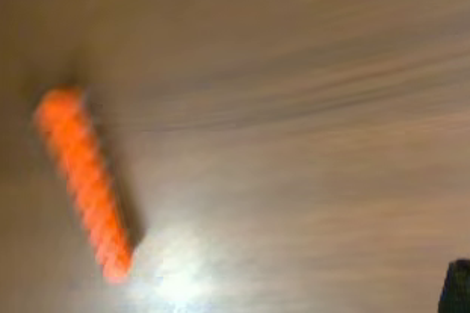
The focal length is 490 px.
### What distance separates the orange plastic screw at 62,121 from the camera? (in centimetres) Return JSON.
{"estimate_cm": 28.0}

